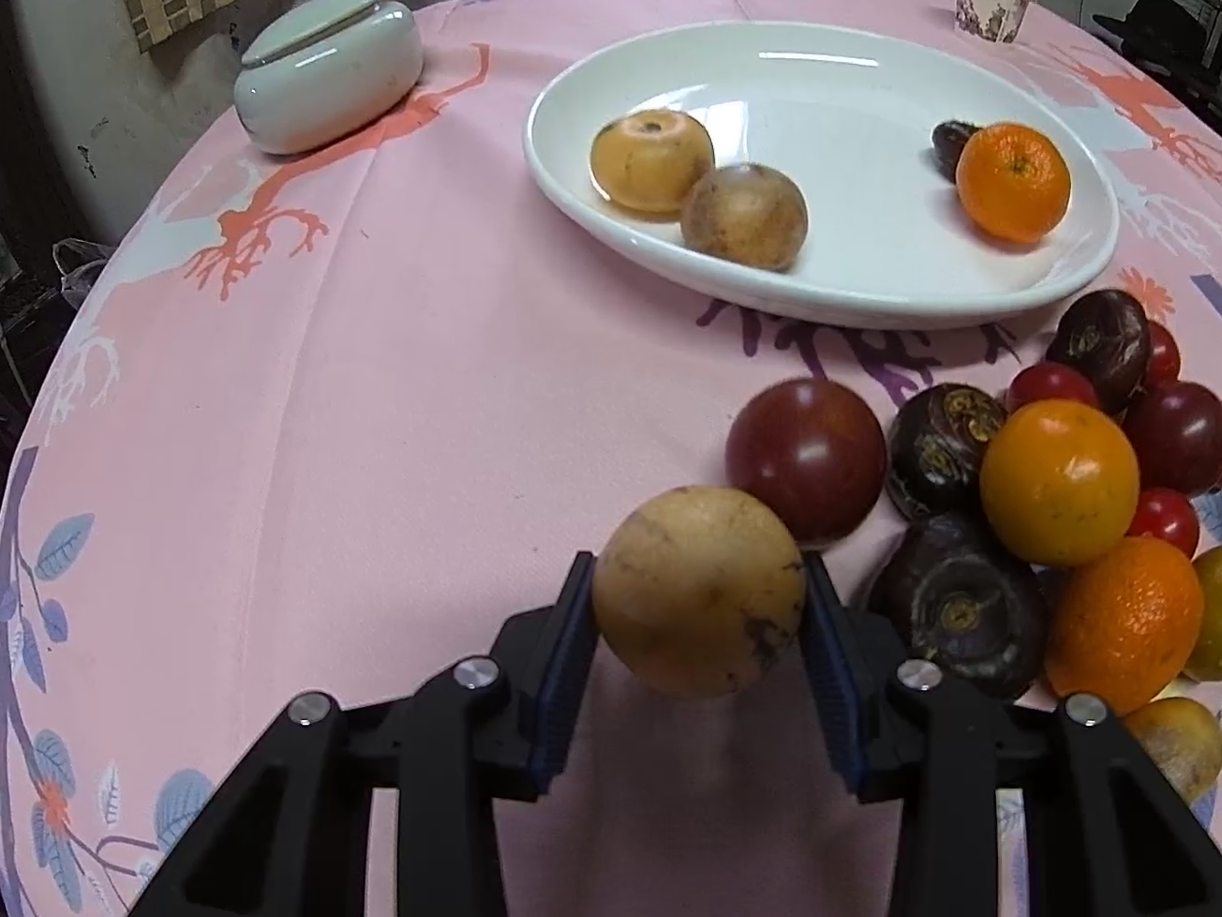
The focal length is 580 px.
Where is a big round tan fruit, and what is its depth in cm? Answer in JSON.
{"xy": [697, 582], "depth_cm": 9.6}
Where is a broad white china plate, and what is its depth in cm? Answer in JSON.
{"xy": [838, 108], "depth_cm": 26.8}
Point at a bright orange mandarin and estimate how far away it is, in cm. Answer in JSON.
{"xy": [1010, 172], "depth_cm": 17.2}
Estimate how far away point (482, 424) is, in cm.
16.3
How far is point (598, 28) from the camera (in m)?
0.34
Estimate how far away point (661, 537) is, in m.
0.10
